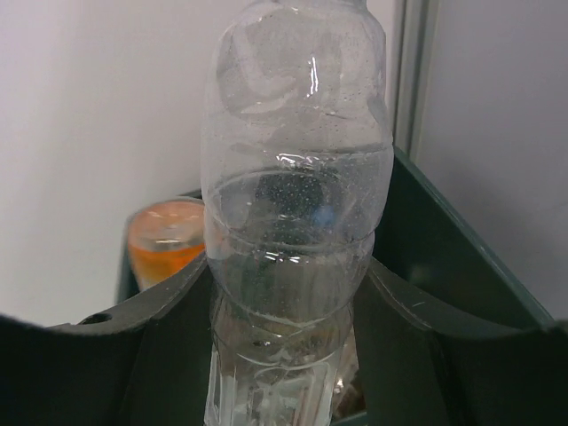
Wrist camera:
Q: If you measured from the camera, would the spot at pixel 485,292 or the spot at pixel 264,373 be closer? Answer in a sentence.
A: Out of the spot at pixel 485,292 and the spot at pixel 264,373, closest to the camera is the spot at pixel 264,373.
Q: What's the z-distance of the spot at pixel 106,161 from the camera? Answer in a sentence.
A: In this image, the depth of the spot at pixel 106,161 is roughly 374 mm.
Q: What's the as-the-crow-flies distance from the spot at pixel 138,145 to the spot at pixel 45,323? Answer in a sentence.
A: Taking depth into account, the spot at pixel 138,145 and the spot at pixel 45,323 are 326 mm apart.
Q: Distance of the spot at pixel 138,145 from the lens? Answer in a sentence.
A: The spot at pixel 138,145 has a depth from the camera of 373 mm.
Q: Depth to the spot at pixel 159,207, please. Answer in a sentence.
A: By my estimate, the spot at pixel 159,207 is 265 mm from the camera.
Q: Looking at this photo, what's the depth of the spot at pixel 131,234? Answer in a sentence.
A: The z-distance from the camera to the spot at pixel 131,234 is 237 mm.
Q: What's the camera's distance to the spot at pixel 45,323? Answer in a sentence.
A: The camera sees the spot at pixel 45,323 at a depth of 499 mm.
